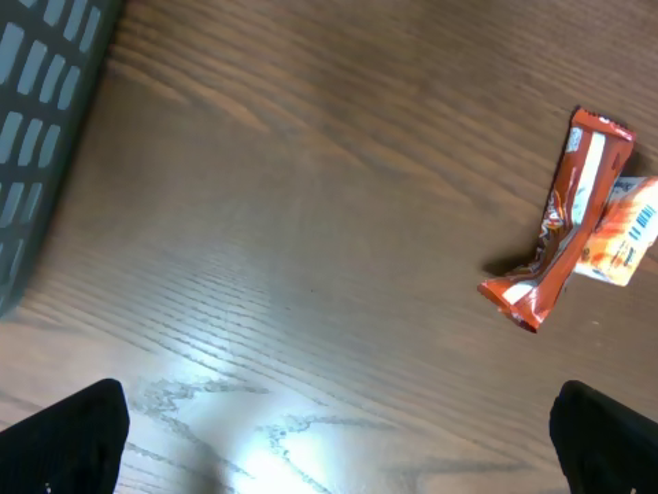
Depth to pixel column 298, row 261, please.
a) 0.156 meters
b) 0.713 meters
c) 0.073 meters
d) 0.334 meters
Answer: d) 0.334 meters
i need the depth for pixel column 310, row 402
a) 0.179 meters
b) 0.343 meters
c) 0.657 meters
d) 0.094 meters
Answer: b) 0.343 meters
Tell me the distance from the viewpoint to pixel column 56, row 367.
a) 0.679 meters
b) 0.330 meters
c) 0.473 meters
Answer: b) 0.330 meters
Estimate the distance from the camera to pixel column 572, row 87.
a) 1.068 meters
b) 0.335 meters
c) 0.493 meters
d) 0.726 meters
Answer: b) 0.335 meters
What's the range from the camera to pixel column 387, row 40?
a) 0.153 meters
b) 0.324 meters
c) 0.105 meters
d) 0.223 meters
Answer: b) 0.324 meters
i need the depth for pixel column 490, row 402
a) 0.199 meters
b) 0.352 meters
Answer: b) 0.352 meters
